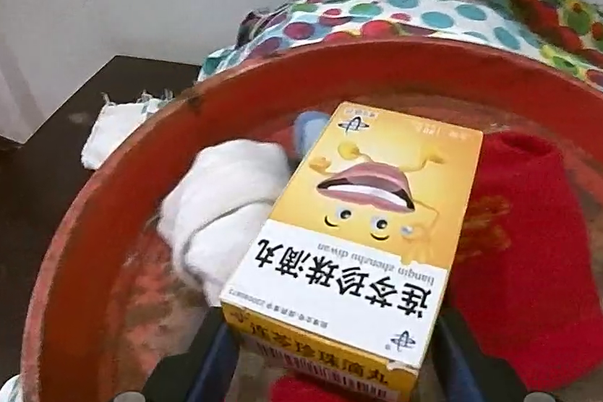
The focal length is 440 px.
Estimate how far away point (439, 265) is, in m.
0.107
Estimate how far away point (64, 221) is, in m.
0.163
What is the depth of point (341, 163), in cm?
13.2
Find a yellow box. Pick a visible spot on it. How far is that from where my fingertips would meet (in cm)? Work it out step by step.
Where the fingertips would meet: pixel (332, 312), depth ~ 13.1 cm
Yellow box: pixel (339, 286), depth ~ 10.4 cm
Forward = object depth - fingertip depth = 10.4 - 13.1 = -2.7 cm
Right of the fingertips ~ 0.2 cm
Down from the fingertips ~ -1.3 cm
Total distance = sqrt(forward**2 + right**2 + down**2) = sqrt((-2.7)**2 + 0.2**2 + (-1.3)**2) = 3.0 cm
